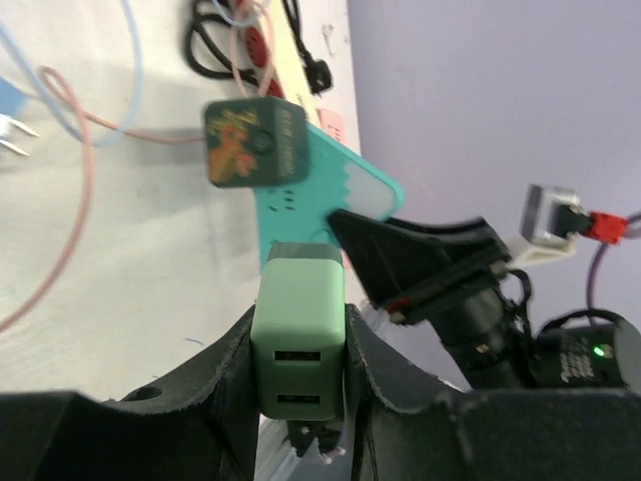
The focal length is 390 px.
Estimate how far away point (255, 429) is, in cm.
10.1
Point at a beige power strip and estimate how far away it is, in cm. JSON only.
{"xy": [290, 85], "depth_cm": 36.7}
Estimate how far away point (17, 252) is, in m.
0.216
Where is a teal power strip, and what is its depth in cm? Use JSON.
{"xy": [298, 315], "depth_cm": 10.7}
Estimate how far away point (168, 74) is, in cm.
31.0
